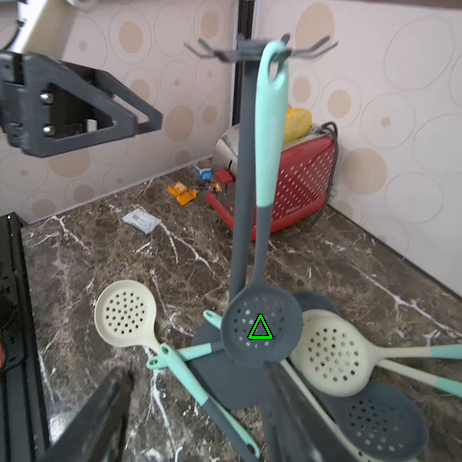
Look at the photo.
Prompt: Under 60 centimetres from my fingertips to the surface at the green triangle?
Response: Yes.

